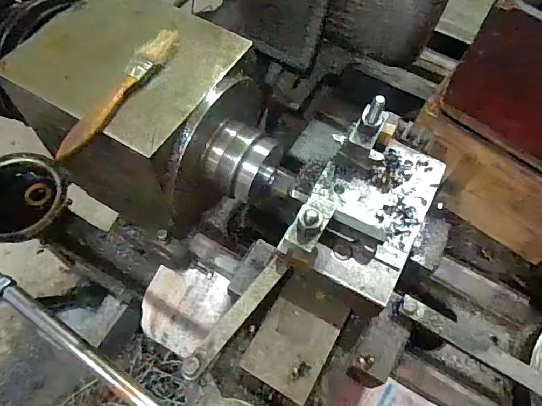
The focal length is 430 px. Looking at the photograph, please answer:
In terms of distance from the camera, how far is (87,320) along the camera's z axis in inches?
25.35

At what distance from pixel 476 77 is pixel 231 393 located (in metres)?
0.414

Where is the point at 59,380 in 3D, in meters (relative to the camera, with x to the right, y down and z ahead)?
(-0.579, 0.488, 1.199)

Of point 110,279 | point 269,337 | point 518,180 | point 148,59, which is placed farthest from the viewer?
point 110,279

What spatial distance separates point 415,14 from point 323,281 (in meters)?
0.360

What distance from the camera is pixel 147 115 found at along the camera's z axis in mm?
353

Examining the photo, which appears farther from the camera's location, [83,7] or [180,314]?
[180,314]

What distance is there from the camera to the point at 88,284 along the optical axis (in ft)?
2.101

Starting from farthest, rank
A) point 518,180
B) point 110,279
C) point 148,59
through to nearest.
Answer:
point 110,279
point 518,180
point 148,59

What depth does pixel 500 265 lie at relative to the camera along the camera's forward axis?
609 mm

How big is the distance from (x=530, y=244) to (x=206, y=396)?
1.572 ft

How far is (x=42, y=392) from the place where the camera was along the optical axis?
1.192 metres

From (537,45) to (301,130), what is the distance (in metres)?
0.392

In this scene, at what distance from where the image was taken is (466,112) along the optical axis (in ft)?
1.649

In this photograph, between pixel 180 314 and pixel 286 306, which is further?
pixel 180 314

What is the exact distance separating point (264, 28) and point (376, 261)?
0.365 m

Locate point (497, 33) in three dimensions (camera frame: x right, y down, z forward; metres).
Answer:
(0.228, -0.171, 0.420)

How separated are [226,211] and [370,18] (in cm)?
31.5

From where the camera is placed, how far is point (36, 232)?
1.921ft

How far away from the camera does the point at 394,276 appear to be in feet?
1.309

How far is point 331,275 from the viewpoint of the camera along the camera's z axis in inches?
15.55

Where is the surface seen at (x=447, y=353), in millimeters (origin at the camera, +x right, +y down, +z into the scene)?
(192, 163, 465)

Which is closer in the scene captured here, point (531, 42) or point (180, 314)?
point (531, 42)
